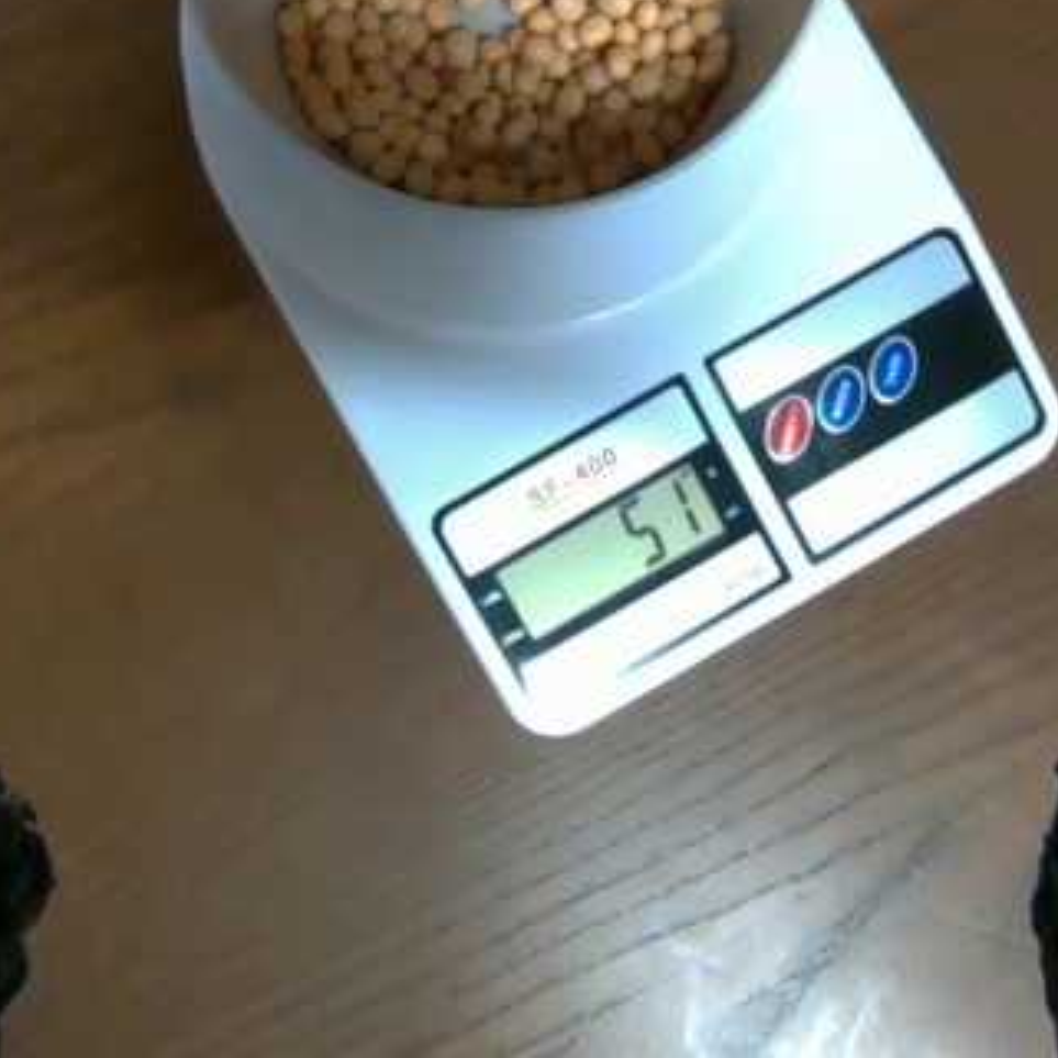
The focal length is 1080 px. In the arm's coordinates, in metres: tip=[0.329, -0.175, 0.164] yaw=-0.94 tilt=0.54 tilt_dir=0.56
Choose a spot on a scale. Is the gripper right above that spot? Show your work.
Scale: at (868, 202)
Where the gripper would land: (510, 670)
Gap right in the image ≈ 0.082 m
Gap up in the image ≈ 0.109 m
Image right, in the arm's axes = (cos(yaw), sin(yaw)) = (cos(-0.94), sin(-0.94)) = (0.590, -0.808)
Image up, in the arm's axes = (-sin(yaw), cos(yaw)) = (0.808, 0.590)
Move = gap right · image right + gap up · image up = 0.082 · (0.590, -0.808) + 0.109 · (0.808, 0.590) = (0.136, -0.002) m
Target = tip + move = (0.329, -0.175) + (0.136, -0.002) = (0.465, -0.177) m
Length of the move = √(0.136² + (-0.002)²) = 0.136 m
Lined up (within 0.02 m)? 0.136 ≥ 0.02, so no
